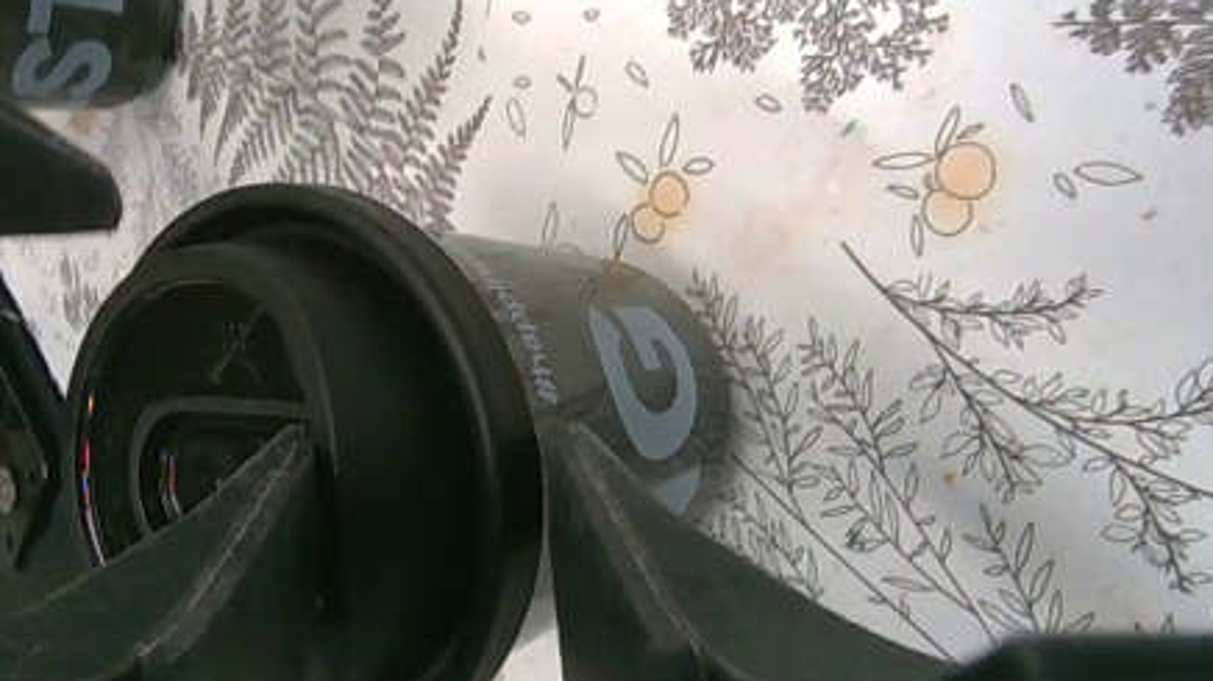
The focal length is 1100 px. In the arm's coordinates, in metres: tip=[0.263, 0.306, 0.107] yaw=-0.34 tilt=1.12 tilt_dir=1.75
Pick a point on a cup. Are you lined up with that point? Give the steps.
Cup: pixel (287, 307)
Where the gripper would land if it went straight down: (436, 452)
Error right in the image ≈ -0.011 m
Error up in the image ≈ 0.019 m
Image right, in the arm's axes = (cos(yaw), sin(yaw)) = (cos(-0.34), sin(-0.34)) = (0.943, -0.333)
Image up, in the arm's axes = (-sin(yaw), cos(yaw)) = (0.333, 0.943)
Move = error right × image right + error up × image up = -0.011 × (0.943, -0.333) + 0.019 × (0.333, 0.943) = (-0.004, 0.022) m
Target = tip + move = (0.263, 0.306) + (-0.004, 0.022) = (0.259, 0.328) m
Distance to move = √((-0.004)² + 0.022²) = 0.022 m
Lined up (within 0.02 m)? 0.022 ≥ 0.02, so no
